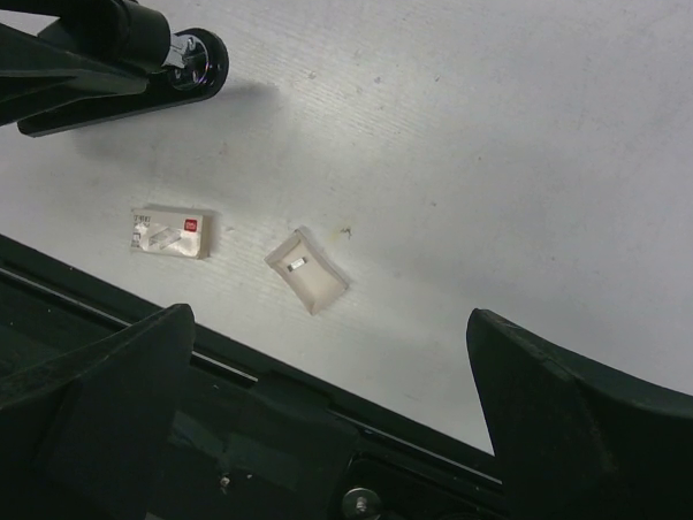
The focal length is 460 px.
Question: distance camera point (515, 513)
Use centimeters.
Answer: 11.0 cm.

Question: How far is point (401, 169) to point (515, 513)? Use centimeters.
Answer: 22.6 cm.

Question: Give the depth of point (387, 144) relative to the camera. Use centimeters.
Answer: 29.9 cm.

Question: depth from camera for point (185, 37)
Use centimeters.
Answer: 22.4 cm.

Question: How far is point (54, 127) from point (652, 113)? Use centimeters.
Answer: 36.6 cm.

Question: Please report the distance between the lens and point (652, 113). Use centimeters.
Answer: 28.2 cm.

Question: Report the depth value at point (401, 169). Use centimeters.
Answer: 30.1 cm.

